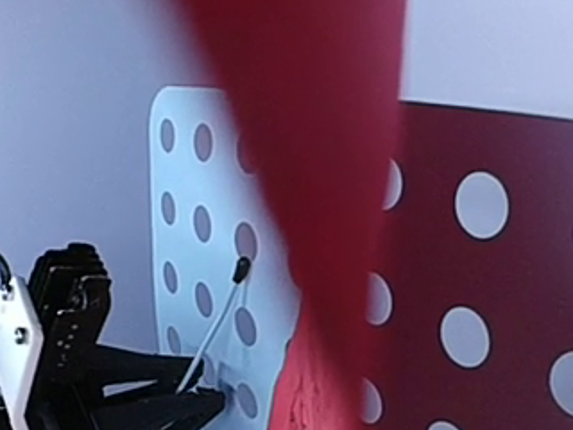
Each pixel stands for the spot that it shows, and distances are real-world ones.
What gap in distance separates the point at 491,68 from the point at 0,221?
24.18 inches

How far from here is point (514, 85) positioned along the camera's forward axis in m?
0.616

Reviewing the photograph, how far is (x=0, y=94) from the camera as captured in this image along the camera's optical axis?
2.267 ft

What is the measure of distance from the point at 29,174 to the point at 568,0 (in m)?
0.659

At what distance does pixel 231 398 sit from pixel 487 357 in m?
0.176

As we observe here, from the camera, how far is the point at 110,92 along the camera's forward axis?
0.784 m

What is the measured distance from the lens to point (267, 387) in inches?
11.28

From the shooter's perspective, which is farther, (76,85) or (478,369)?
(76,85)

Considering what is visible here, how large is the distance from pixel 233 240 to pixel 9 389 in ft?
0.421

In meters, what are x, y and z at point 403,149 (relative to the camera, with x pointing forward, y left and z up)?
(0.195, -0.038, 0.021)

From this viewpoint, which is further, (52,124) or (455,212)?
(52,124)

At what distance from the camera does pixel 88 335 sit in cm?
22.6

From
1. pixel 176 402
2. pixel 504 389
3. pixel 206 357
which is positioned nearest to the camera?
pixel 504 389

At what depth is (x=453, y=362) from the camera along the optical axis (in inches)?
7.46

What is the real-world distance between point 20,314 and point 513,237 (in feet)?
0.585

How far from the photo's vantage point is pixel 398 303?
0.677 ft

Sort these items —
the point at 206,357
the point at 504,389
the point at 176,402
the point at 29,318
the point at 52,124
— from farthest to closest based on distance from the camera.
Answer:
the point at 52,124 > the point at 206,357 > the point at 176,402 > the point at 29,318 > the point at 504,389

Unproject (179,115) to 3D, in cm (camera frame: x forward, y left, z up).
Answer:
(33.1, 5.9, 5.5)

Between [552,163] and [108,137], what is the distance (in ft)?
2.346

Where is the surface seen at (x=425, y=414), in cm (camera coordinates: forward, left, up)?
(20.2, -4.9, -7.0)

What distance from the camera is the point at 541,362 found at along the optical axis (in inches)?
6.38

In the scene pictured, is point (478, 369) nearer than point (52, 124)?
Yes

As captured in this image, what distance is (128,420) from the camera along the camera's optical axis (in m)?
0.259
